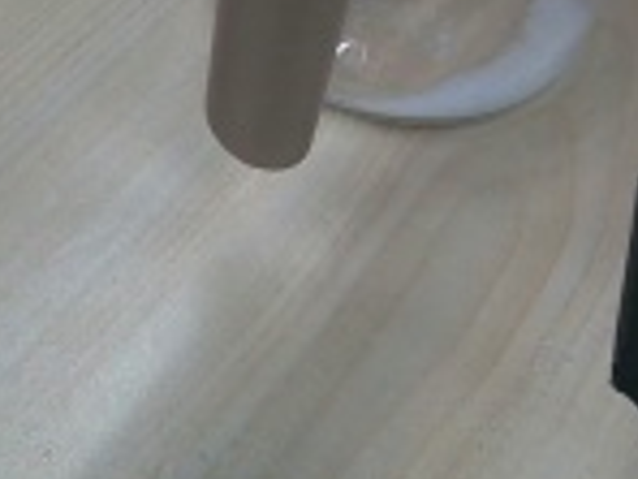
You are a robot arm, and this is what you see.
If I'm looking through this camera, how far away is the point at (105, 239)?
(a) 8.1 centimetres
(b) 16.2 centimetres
(b) 16.2 centimetres
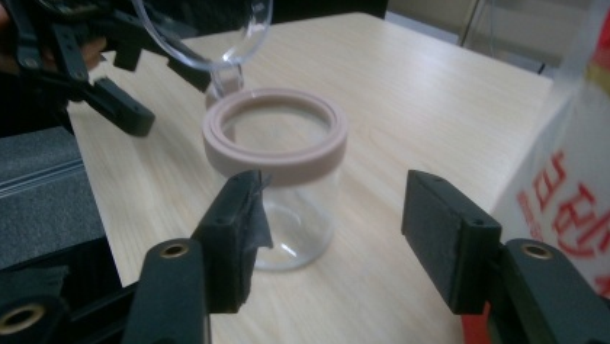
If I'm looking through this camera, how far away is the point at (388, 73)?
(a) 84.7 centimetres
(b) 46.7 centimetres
(b) 46.7 centimetres
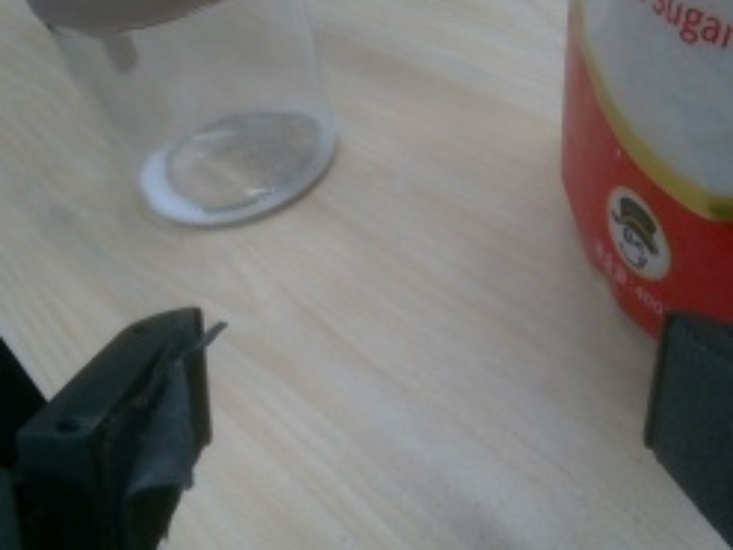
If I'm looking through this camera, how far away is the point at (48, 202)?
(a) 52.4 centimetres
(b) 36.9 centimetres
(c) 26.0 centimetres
(c) 26.0 centimetres
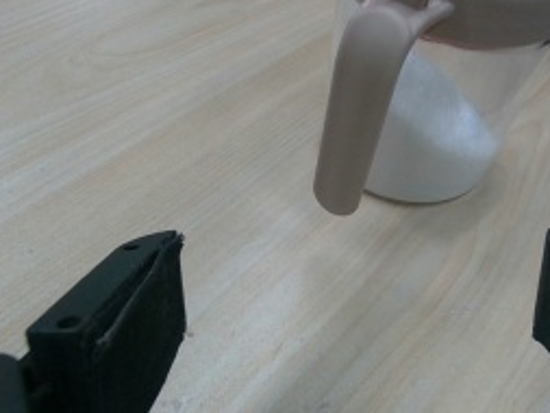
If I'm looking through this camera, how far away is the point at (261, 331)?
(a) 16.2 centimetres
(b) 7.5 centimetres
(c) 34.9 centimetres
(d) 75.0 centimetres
(a) 16.2 centimetres
